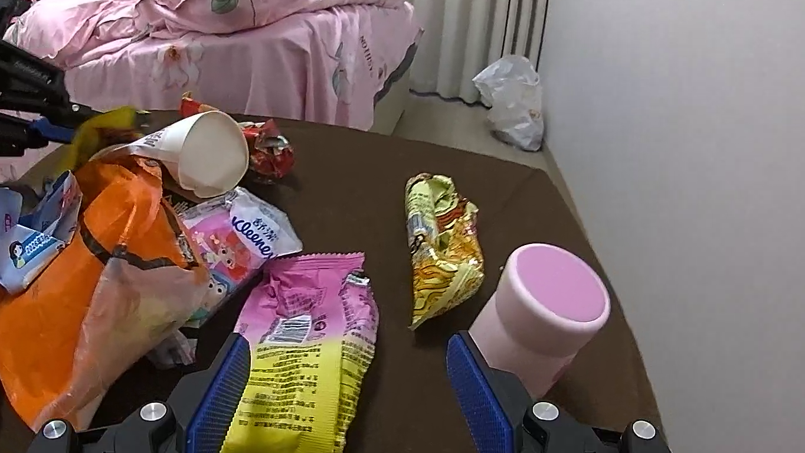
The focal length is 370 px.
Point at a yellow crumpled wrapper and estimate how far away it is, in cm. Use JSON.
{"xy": [442, 246], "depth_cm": 19.9}
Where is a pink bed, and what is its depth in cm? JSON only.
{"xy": [252, 44], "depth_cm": 40.8}
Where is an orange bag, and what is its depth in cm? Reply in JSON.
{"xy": [94, 286], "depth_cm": 10.8}
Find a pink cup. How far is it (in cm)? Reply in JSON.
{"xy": [548, 316], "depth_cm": 11.6}
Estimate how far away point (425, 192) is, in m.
0.247
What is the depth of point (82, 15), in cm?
46.1
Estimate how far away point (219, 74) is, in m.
0.437
